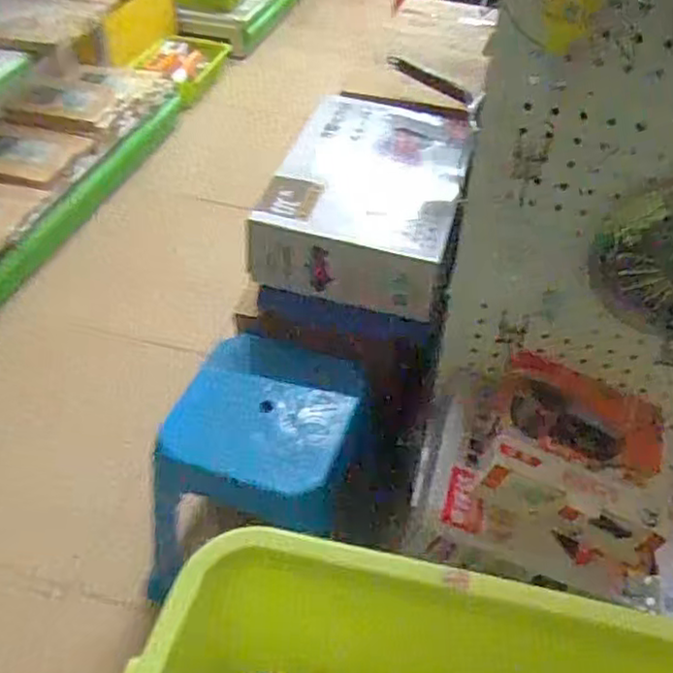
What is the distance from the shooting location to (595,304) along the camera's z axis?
964 mm

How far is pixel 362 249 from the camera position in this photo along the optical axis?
3.590 feet

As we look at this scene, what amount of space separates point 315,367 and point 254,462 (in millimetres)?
185

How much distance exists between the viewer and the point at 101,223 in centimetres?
194.7

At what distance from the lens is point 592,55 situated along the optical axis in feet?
2.375

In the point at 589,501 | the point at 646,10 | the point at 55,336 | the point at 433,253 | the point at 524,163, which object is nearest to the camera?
the point at 646,10

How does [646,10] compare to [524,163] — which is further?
[524,163]

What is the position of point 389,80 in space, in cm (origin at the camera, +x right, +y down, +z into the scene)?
(11.7, -57.0, 150.2)

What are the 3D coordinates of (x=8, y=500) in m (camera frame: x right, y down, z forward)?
(-0.679, 0.338, 1.522)

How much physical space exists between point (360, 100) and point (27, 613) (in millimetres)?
1171

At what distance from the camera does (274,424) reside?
3.704 feet

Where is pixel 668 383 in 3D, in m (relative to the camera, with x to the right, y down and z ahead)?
(0.502, 0.072, 1.021)

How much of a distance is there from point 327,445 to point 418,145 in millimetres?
636

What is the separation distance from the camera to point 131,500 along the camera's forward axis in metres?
1.623

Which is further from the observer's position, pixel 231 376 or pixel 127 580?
pixel 127 580

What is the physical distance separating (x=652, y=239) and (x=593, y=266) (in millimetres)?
86

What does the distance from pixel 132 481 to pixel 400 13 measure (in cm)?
154.4

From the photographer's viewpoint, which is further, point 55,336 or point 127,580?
point 55,336

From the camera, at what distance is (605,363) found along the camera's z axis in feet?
3.380

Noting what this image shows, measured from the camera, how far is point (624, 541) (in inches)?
38.11

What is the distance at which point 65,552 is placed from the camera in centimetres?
148.7

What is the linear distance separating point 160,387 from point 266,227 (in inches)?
33.93

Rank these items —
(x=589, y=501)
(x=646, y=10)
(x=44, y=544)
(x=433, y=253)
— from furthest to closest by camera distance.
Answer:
(x=44, y=544), (x=433, y=253), (x=589, y=501), (x=646, y=10)
